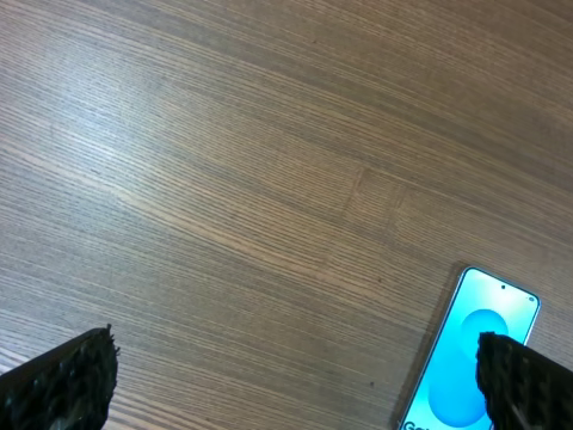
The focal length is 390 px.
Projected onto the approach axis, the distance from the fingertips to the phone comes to 17.2cm.
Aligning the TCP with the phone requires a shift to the right.
